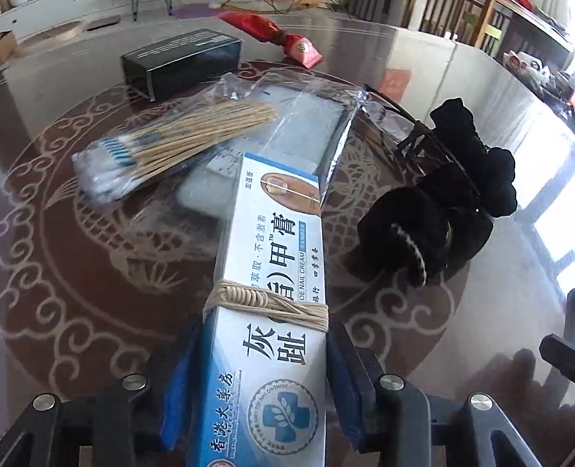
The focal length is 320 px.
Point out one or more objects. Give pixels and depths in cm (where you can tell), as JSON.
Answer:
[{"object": "clear flat packet", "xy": [297, 129]}, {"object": "black carton", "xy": [180, 62], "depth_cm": 23.7}, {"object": "red pouch", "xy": [282, 37], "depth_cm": 30.6}]

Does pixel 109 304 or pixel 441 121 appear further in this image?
pixel 441 121

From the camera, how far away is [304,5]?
1579 mm

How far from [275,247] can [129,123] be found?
7.42 inches

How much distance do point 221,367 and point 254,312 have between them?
22 millimetres

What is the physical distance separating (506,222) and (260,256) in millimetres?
218

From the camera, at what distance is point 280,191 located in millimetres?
145

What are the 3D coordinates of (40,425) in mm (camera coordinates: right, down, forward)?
(-57, 46, 47)

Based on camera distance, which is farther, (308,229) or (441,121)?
(441,121)

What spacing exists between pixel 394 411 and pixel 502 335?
146 mm

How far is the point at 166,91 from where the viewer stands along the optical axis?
0.811 ft

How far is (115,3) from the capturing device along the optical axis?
5.664 ft

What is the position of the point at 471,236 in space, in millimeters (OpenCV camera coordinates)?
(113, 1, 170)

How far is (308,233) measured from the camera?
0.133 meters

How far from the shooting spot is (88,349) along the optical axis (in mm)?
126

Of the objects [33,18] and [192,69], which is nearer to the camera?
[192,69]

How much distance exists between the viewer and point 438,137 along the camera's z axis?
0.227 meters

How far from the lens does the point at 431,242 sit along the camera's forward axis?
13.1cm
